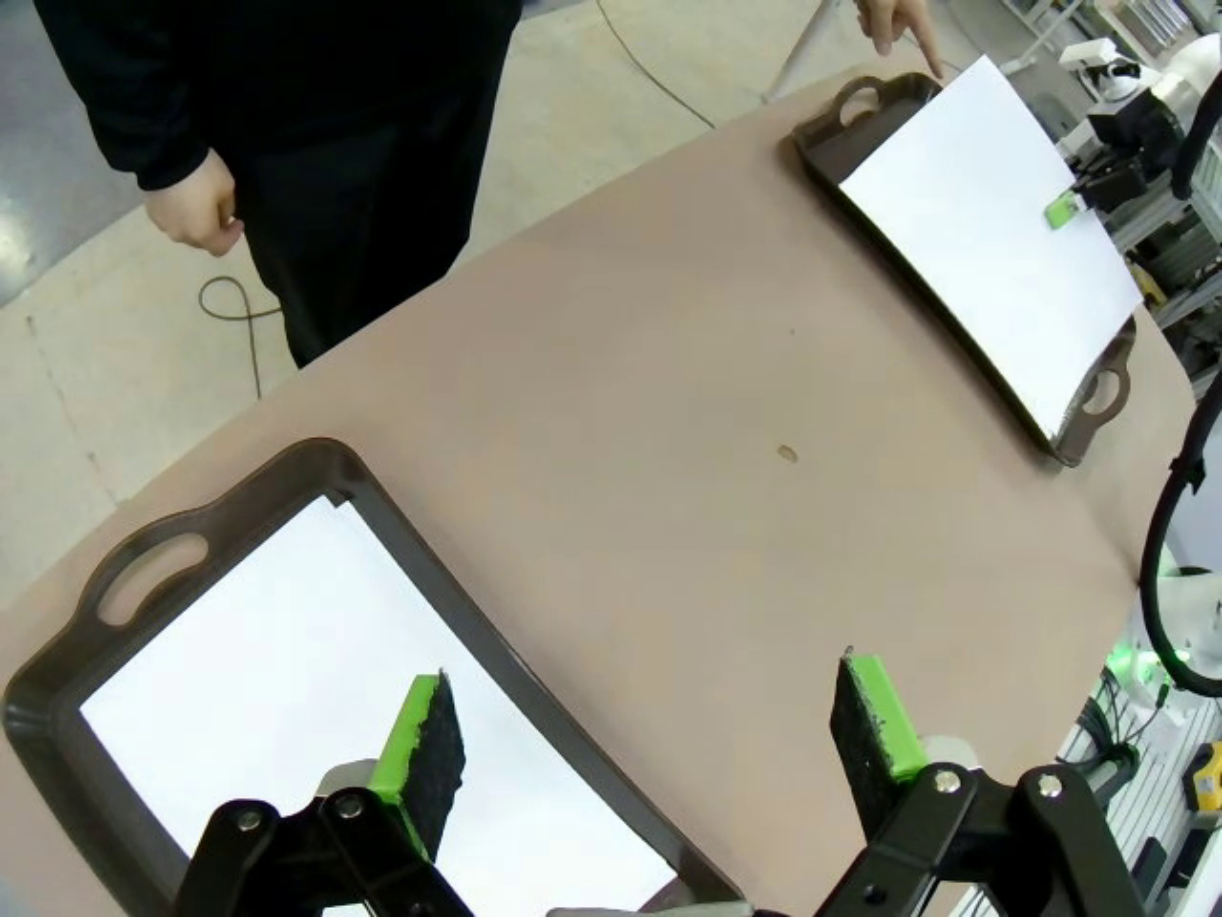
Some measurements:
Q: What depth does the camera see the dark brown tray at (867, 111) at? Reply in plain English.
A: Approximately 60.5 cm.
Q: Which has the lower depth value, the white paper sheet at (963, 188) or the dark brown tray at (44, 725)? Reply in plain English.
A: Pretty sure it's the dark brown tray.
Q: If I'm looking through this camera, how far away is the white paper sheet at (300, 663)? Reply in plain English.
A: It's roughly 35.1 cm from the lens.
